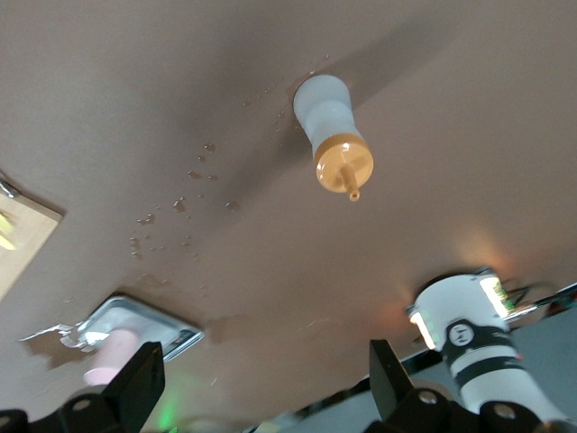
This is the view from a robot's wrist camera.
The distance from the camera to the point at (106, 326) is 26 inches.
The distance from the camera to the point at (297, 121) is 18 inches.
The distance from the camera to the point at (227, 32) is 15 inches.
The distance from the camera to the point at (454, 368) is 23 inches.
